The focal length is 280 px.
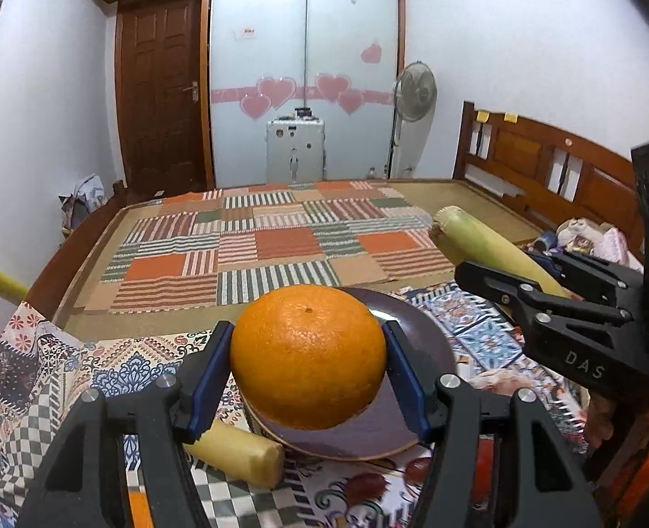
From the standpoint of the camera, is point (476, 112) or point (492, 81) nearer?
point (492, 81)

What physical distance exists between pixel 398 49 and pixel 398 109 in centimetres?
80.6

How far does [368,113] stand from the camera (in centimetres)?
198.2

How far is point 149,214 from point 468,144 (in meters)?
1.768

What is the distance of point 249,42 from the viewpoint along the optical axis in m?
1.448

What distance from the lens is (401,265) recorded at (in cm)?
75.2

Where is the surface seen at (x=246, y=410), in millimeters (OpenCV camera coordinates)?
(-65, 126, 209)

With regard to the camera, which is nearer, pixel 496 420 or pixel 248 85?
pixel 496 420

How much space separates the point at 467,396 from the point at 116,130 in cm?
294.4

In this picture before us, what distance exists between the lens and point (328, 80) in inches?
69.43

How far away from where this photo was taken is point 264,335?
94 mm

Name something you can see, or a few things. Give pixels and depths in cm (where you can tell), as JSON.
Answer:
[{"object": "cloth", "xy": [37, 384]}, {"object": "plate", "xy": [427, 339], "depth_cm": 25.9}]

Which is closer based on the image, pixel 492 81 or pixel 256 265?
pixel 256 265

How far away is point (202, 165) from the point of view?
2.321 meters

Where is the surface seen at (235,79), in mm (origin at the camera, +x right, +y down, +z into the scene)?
(-610, -1294, 1585)

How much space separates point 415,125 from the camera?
1.825 metres

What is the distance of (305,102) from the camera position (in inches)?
71.52

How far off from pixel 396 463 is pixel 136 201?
9.102ft
